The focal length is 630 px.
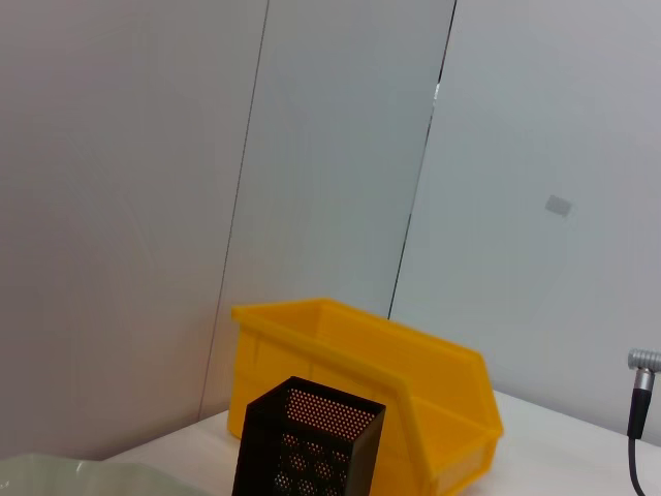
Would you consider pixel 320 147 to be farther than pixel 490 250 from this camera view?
No

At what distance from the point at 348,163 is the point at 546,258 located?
0.314 metres

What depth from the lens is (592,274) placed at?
834 millimetres

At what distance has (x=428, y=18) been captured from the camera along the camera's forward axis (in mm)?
851

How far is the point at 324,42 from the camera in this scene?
2.157ft

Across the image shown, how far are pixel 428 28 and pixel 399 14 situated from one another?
0.301 feet

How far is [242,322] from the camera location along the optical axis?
0.552 meters

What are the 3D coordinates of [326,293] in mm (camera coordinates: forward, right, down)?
(778, 4, 54)

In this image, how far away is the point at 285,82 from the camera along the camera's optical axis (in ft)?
2.014

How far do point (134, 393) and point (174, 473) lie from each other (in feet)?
0.244

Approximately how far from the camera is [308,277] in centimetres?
73.1

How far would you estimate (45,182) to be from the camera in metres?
0.414

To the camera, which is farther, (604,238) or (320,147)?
(604,238)

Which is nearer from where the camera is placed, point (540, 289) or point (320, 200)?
point (320, 200)

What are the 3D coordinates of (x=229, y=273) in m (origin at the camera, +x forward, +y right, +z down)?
(0.603, -0.090, 0.022)

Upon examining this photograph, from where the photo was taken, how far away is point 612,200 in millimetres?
820

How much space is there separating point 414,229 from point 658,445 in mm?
424
